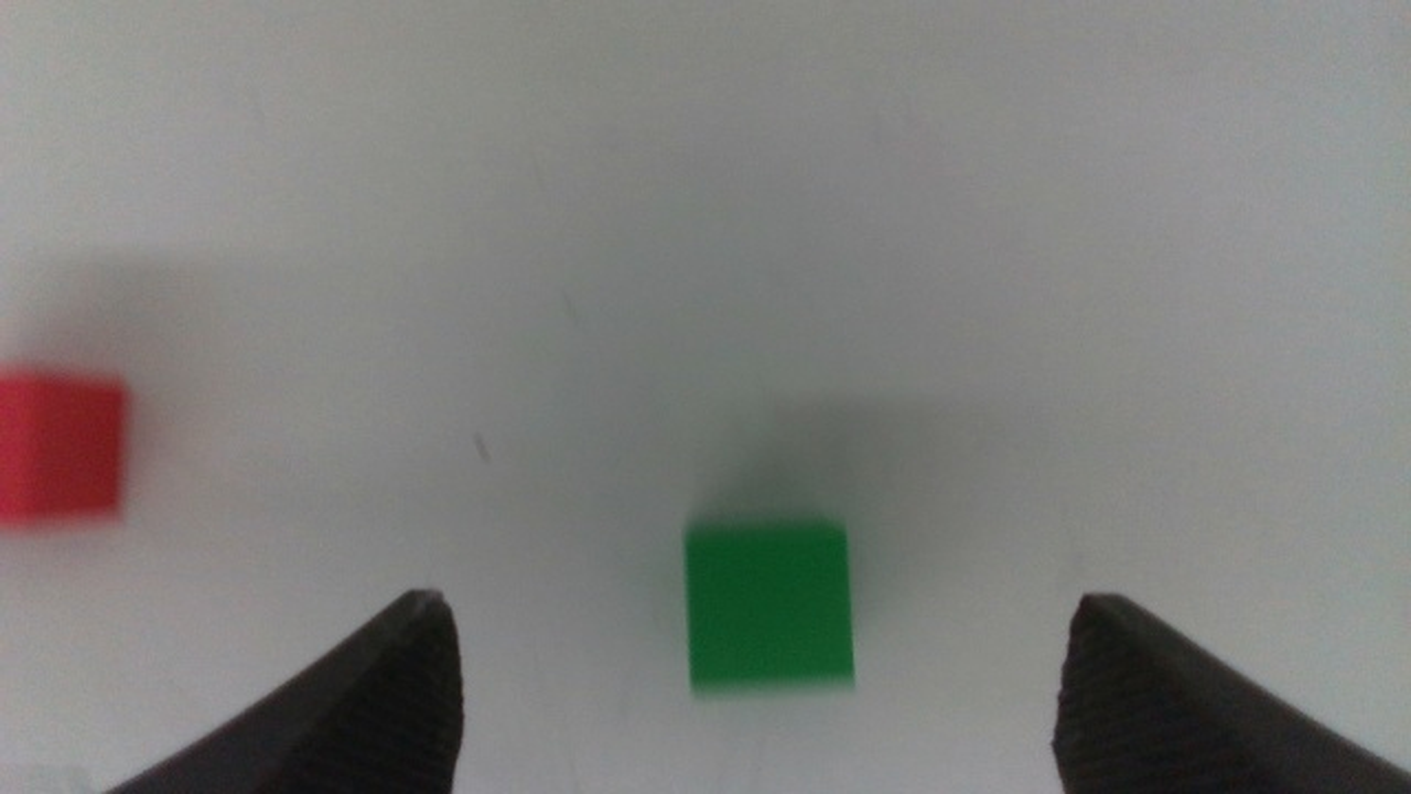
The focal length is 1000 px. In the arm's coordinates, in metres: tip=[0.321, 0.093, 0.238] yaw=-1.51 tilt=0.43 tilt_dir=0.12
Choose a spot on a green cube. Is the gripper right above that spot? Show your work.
Green cube: at (768, 601)
Where the gripper would land: (744, 546)
Offset right in the picture ≈ 0.008 m
Offset up in the picture ≈ -0.017 m
Picture right, in the arm's axes = (cos(yaw), sin(yaw)) = (cos(-1.51), sin(-1.51)) = (0.061, -0.998)
Picture up, in the arm's axes = (-sin(yaw), cos(yaw)) = (0.998, 0.061)
Move = offset right * picture right + offset up * picture up = 0.008 * (0.061, -0.998) + (-0.017) * (0.998, 0.061) = (-0.016, -0.009) m
Goal = tip + move = (0.321, 0.093) + (-0.016, -0.009) = (0.305, 0.084) m
Length of the move = sqrt((-0.016)^2 + (-0.009)^2) = 0.018 m
Lined up (within 0.02 m)? 0.018 < 0.02, so yes
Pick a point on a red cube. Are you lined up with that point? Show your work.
Red cube: at (62, 448)
Where the gripper would land: (744, 546)
Offset right in the picture ≈ -0.209 m
Offset up in the picture ≈ 0.027 m
Picture right, in the arm's axes = (cos(yaw), sin(yaw)) = (cos(-1.51), sin(-1.51)) = (0.061, -0.998)
Picture up, in the arm's axes = (-sin(yaw), cos(yaw)) = (0.998, 0.061)
Move = offset right * picture right + offset up * picture up = -0.209 * (0.061, -0.998) + 0.027 * (0.998, 0.061) = (0.014, 0.210) m
Goal = tip + move = (0.321, 0.093) + (0.014, 0.210) = (0.335, 0.303) m
Length of the move = sqrt(0.014^2 + 0.210^2) = 0.210 m
Lined up (within 0.02 m)? 0.210 >= 0.02, so no
